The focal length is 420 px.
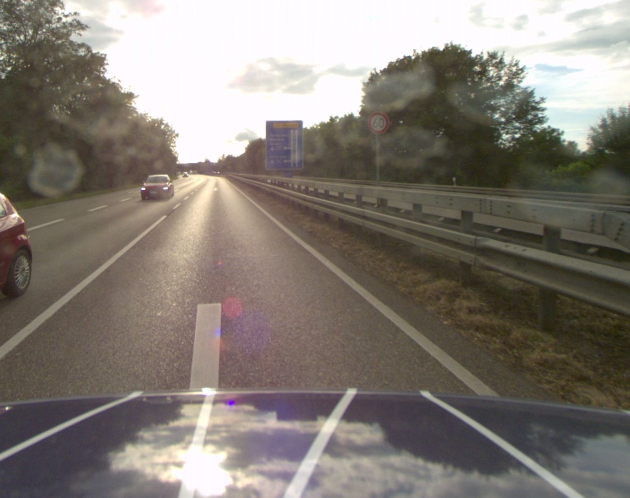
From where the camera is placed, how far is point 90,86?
34.9 metres

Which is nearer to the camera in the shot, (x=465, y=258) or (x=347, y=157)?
(x=465, y=258)

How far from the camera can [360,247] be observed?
357 inches

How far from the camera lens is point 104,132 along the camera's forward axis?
37785mm

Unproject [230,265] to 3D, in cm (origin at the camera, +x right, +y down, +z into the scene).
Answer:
(-149, 31, 722)

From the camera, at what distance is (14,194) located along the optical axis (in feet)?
71.7

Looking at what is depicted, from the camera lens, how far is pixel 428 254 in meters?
5.85

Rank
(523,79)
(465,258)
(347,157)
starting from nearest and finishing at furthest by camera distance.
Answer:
(465,258) → (523,79) → (347,157)

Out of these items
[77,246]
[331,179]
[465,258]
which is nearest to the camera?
[465,258]

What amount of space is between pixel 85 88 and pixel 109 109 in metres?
3.03

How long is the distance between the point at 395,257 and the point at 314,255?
4.64 ft

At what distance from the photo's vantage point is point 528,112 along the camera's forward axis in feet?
110

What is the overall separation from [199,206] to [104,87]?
30.0 meters

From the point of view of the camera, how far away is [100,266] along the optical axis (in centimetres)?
696

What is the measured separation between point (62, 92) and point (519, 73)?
3610 centimetres

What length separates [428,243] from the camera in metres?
5.76

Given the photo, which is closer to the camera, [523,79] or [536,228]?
[536,228]

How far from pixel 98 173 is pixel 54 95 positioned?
12220 mm

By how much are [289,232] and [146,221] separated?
539cm

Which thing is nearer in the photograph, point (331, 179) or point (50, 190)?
point (50, 190)

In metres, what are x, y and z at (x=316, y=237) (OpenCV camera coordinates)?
(-0.04, -0.30, 10.30)

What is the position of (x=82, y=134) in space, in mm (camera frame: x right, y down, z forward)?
(-22454, -10845, 35561)

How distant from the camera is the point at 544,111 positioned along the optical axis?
34152mm
